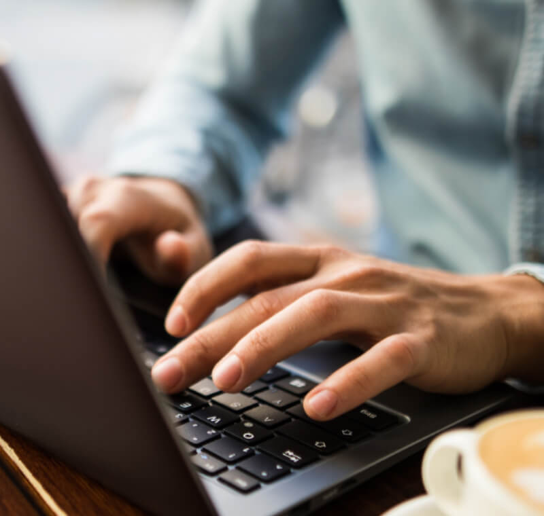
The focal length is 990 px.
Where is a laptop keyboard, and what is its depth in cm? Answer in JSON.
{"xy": [263, 428], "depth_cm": 43.6}
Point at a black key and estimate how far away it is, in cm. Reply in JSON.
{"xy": [334, 425], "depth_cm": 44.5}
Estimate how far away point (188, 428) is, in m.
0.43
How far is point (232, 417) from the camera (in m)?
0.44
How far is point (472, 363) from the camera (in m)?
0.49
